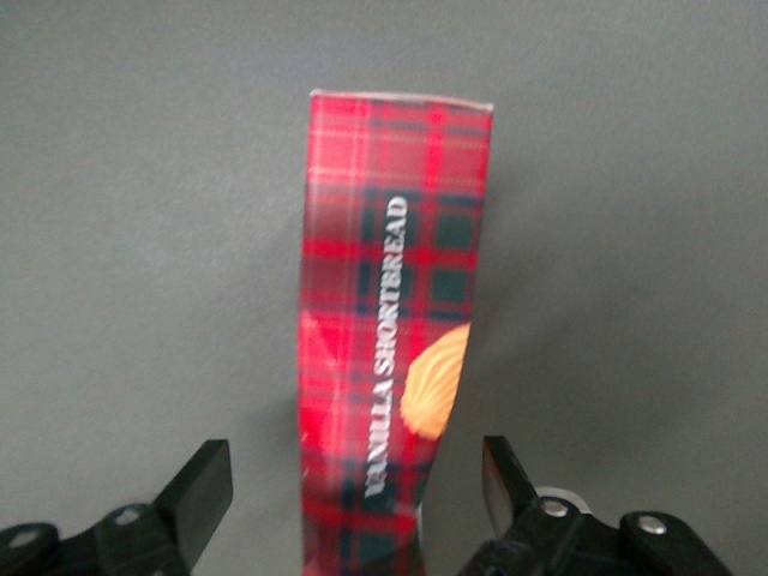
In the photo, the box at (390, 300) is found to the right of the gripper.
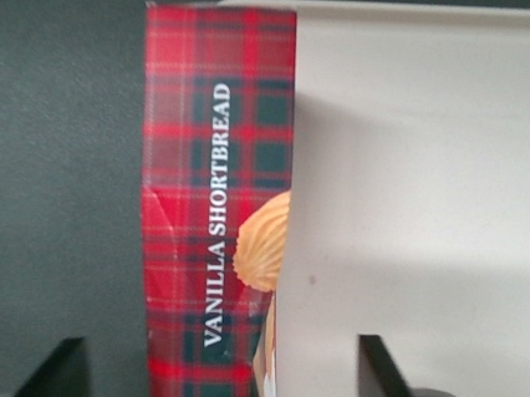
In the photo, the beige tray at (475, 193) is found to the right of the gripper.
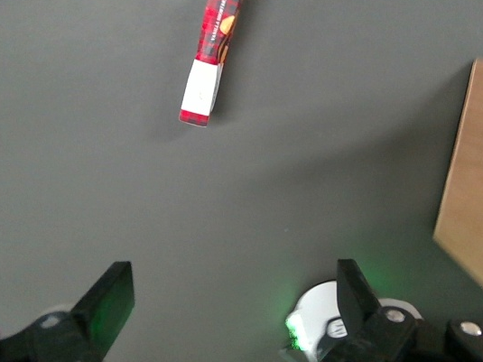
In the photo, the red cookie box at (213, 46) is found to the left of the gripper.
